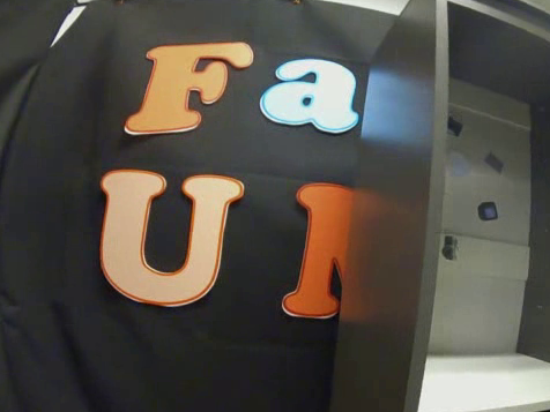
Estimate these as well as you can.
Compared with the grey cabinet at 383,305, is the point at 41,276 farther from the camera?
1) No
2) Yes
2
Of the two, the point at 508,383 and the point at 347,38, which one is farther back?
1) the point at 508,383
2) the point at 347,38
2
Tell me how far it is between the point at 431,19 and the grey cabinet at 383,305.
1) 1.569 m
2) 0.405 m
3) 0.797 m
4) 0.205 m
2
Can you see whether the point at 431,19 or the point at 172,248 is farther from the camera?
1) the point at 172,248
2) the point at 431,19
1
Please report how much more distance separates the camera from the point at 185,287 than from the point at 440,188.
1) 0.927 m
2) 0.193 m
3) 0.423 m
3
